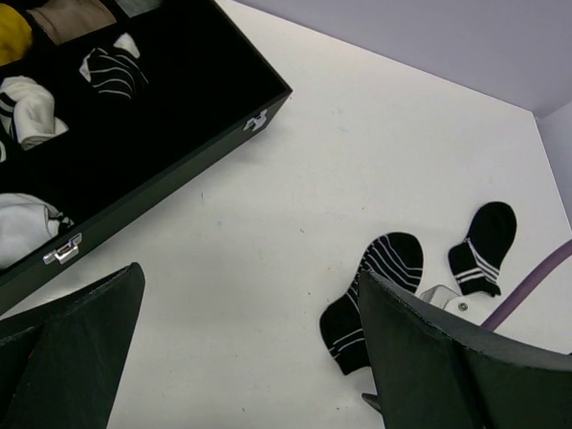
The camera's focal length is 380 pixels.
Looking at this frame, how far are the fingertips from the fabric seen at 27,104, in cm? Reply in plain English.
The gap from the gripper tips to the fabric seen at 27,104 is around 29.5 cm.
